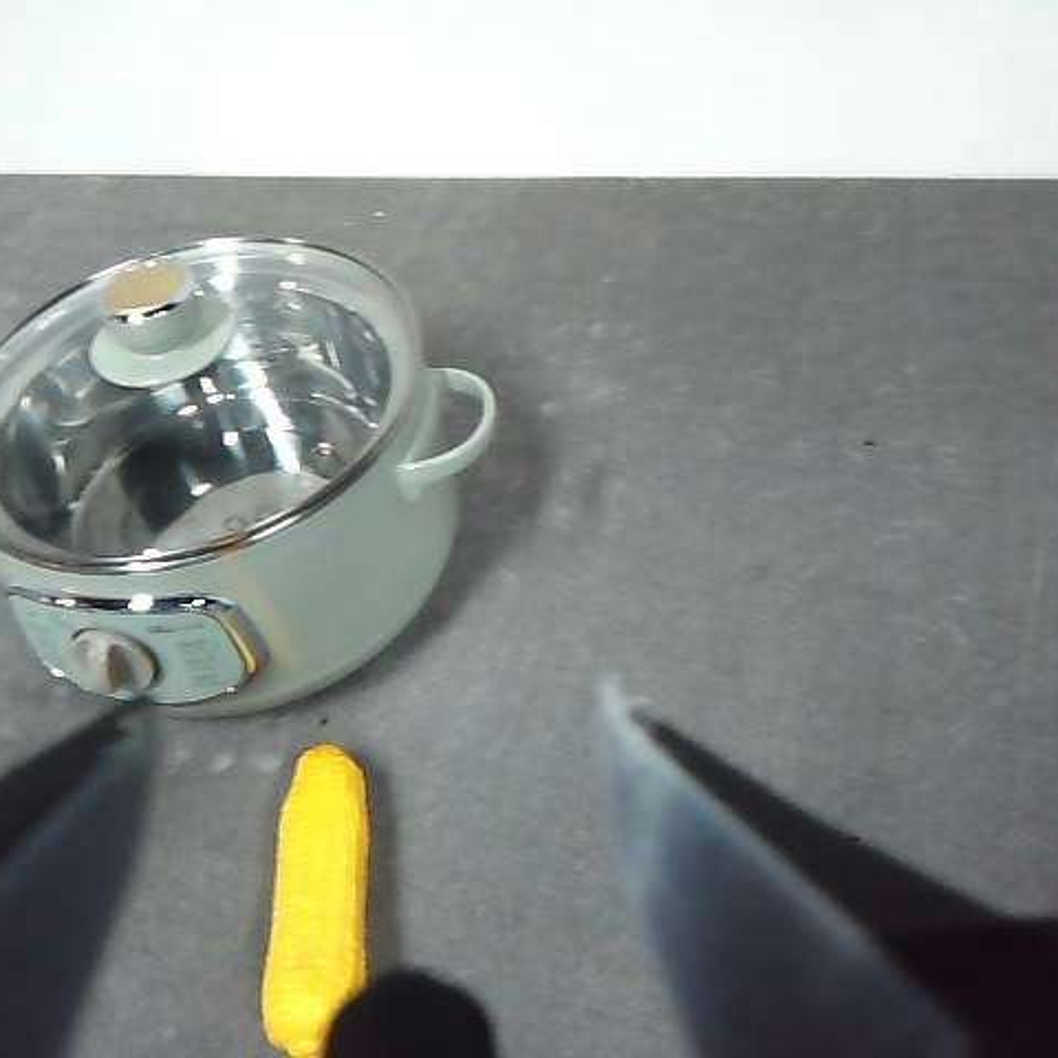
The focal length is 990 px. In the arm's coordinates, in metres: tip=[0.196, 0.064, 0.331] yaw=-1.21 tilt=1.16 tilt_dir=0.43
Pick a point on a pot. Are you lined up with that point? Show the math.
Pot: pixel (316, 585)
Where the gripper would land if it went straight down: below the image
Error right in the image ≈ -0.067 m
Error up in the image ≈ 0.227 m
Image right, in the arm's axes = (cos(yaw), sin(yaw)) = (cos(-1.21), sin(-1.21)) = (0.353, -0.936)
Image up, in the arm's axes = (-sin(yaw), cos(yaw)) = (0.936, 0.353)
Move = error right × image right + error up × image up = -0.067 × (0.353, -0.936) + 0.227 × (0.936, 0.353) = (0.189, 0.143) m
New position = tip + move = (0.196, 0.064) + (0.189, 0.143) = (0.385, 0.207) m
Length of the move = √(0.189² + 0.143²) = 0.237 m
Lined up (within 0.02 m)? 0.237 ≥ 0.02, so no
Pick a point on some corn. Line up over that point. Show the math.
Corn: pixel (316, 893)
Where the gripper would land if it went straight down: below the image
Error right in the image ≈ -0.073 m
Error up in the image ≈ 0.116 m
Image right, in the arm's axes = (cos(yaw), sin(yaw)) = (cos(-1.21), sin(-1.21)) = (0.353, -0.936)
Image up, in the arm's axes = (-sin(yaw), cos(yaw)) = (0.936, 0.353)
Move = error right × image right + error up × image up = -0.073 × (0.353, -0.936) + 0.116 × (0.936, 0.353) = (0.083, 0.109) m
New position = tip + move = (0.196, 0.064) + (0.083, 0.109) = (0.279, 0.173) m
Length of the move = √(0.083² + 0.109²) = 0.137 m
Lined up already (within 0.02 m)? 0.137 ≥ 0.02, so no
